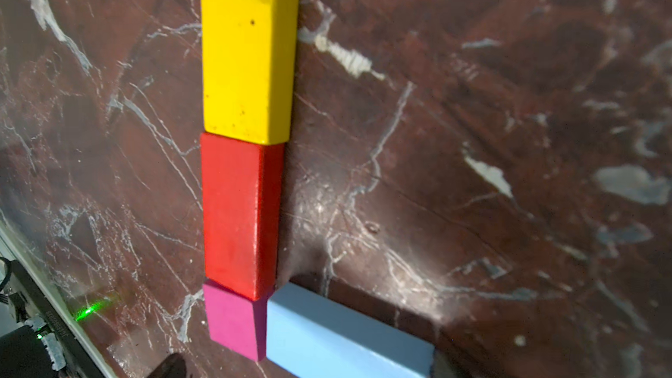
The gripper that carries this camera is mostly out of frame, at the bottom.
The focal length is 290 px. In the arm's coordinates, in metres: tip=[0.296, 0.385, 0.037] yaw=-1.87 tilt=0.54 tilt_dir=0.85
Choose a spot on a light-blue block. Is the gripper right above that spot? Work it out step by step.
Light-blue block: pixel (346, 368)
Going straight down, the gripper lands at: (323, 344)
Offset right in the picture ~ 0.009 m
Offset up in the picture ~ -0.006 m
Picture right, in the arm's axes = (cos(yaw), sin(yaw)) = (cos(-1.87), sin(-1.87)) = (-0.295, -0.956)
Picture up, in the arm's axes = (-sin(yaw), cos(yaw)) = (0.956, -0.295)
Move = offset right * picture right + offset up * picture up = 0.009 * (-0.295, -0.956) + (-0.006) * (0.956, -0.295) = (-0.008, -0.007) m
Goal = tip + move = (0.296, 0.385) + (-0.008, -0.007) = (0.288, 0.378) m
Length of the move = sqrt((-0.008)**2 + (-0.007)**2) = 0.011 m
Lined up (within 0.02 m)? 0.011 < 0.02, so yes
